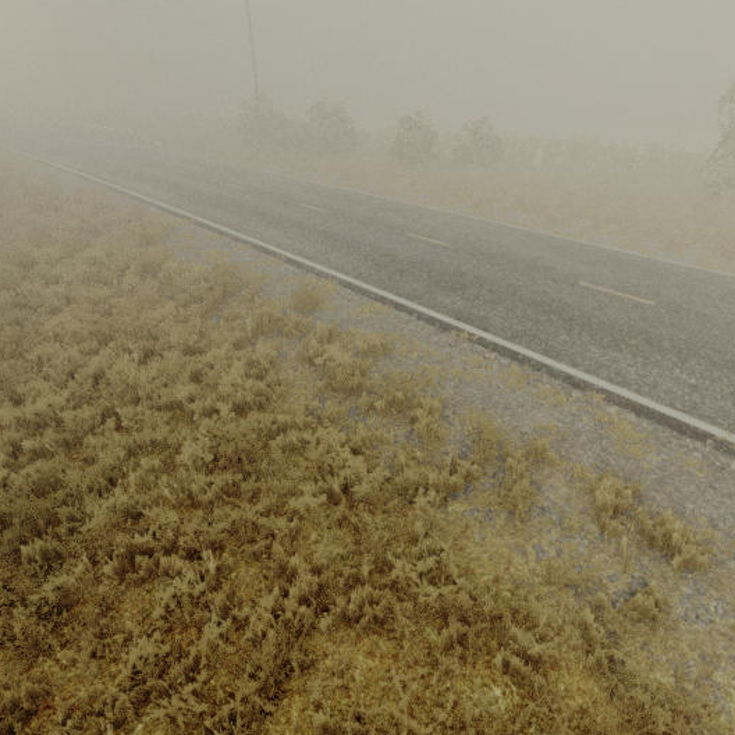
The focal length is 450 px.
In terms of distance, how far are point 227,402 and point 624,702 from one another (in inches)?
246

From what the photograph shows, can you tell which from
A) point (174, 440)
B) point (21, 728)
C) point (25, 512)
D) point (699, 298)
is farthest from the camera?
point (699, 298)

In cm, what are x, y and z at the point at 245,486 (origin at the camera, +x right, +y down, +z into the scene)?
(-159, 155, 606)

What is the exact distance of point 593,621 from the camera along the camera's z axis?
4.46 metres

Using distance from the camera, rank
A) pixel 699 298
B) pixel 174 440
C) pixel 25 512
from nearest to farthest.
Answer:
pixel 25 512
pixel 174 440
pixel 699 298

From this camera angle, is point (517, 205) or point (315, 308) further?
point (517, 205)

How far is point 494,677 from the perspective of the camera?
421 centimetres

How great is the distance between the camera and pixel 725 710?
3776 millimetres

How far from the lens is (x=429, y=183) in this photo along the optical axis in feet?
72.6

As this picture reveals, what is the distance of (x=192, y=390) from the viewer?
7.69 m

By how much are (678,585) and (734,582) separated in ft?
2.00

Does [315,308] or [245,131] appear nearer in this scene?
[315,308]

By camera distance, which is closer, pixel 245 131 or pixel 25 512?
pixel 25 512

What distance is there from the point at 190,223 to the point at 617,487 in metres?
16.4

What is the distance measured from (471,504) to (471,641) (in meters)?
1.65

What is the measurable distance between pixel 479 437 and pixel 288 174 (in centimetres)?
2313

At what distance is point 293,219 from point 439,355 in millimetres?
10013

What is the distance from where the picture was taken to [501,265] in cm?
1173

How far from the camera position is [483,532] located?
5361mm

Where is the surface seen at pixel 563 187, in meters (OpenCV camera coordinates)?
(9.45, -8.71, 20.55)

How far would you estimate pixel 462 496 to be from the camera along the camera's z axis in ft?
19.0

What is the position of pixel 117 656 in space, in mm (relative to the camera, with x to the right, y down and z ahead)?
(-2196, 2546, 4203)

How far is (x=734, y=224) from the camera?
1396cm
